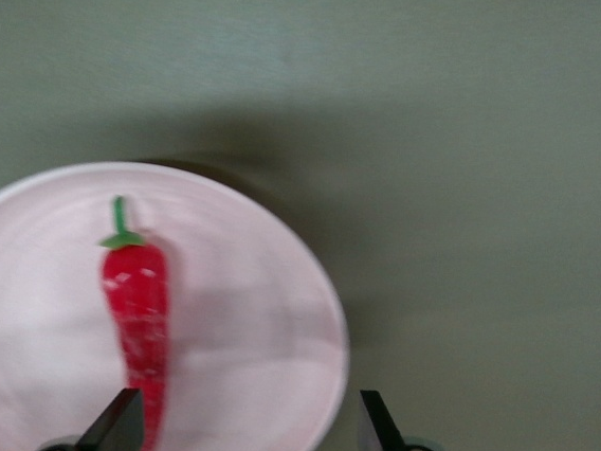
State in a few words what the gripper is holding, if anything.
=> nothing, its jaws are open
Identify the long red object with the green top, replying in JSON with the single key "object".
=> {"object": "chili pepper"}
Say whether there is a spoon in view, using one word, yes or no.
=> no
Which side of the fingers is the pink plate at pixel (274, 306) on, and how far over, in centimetres?
=> 0.9 cm right
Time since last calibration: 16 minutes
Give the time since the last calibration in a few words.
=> 16 minutes
What's the forward offset of the chili at pixel (137, 327) from the fingertips along the tool axis, in centimetres?
=> 2.8 cm
left or right for the chili at pixel (137, 327)
=> left
